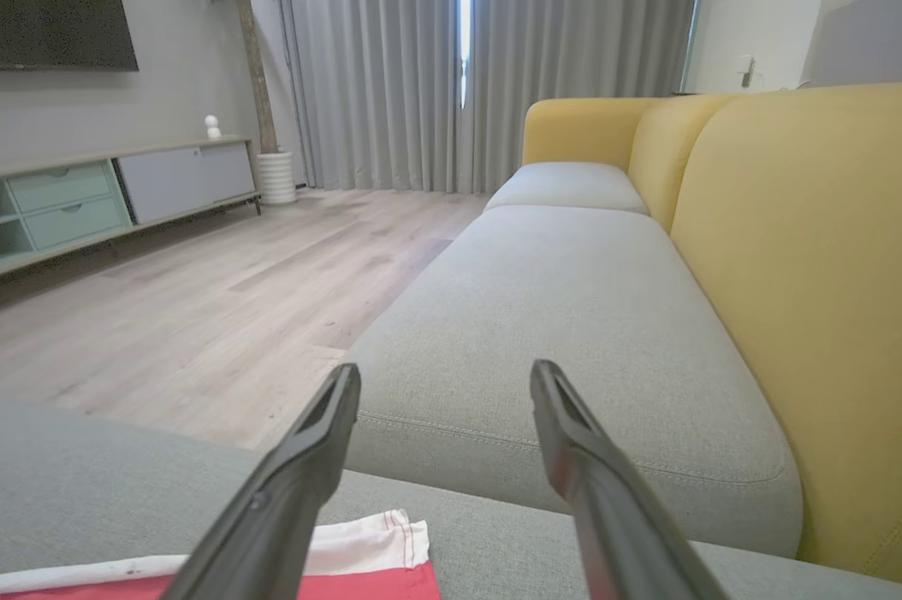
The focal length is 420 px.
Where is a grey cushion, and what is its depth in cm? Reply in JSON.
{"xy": [562, 285], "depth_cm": 71.1}
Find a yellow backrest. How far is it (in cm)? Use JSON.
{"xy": [828, 232], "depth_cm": 46.6}
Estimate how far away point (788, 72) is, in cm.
122.9
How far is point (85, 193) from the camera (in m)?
1.782
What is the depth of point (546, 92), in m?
2.915
